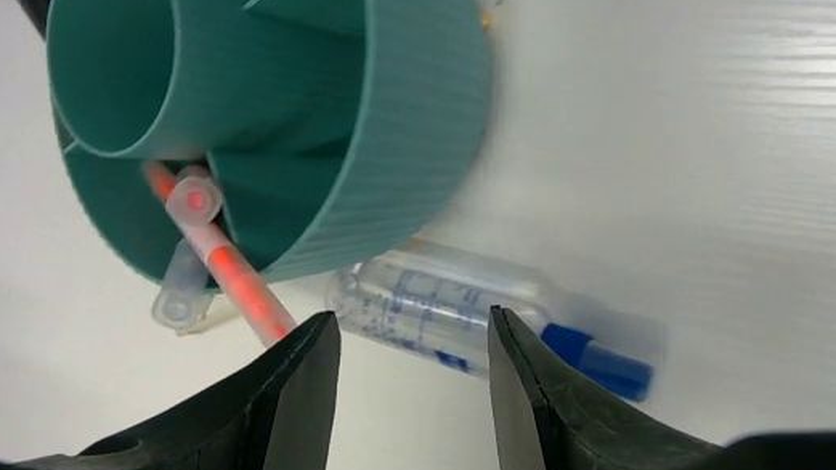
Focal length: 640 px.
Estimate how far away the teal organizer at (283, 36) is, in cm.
20.8
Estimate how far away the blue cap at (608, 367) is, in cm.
21.3
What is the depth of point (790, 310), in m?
0.203
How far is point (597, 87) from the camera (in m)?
0.229
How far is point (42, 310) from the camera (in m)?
0.438
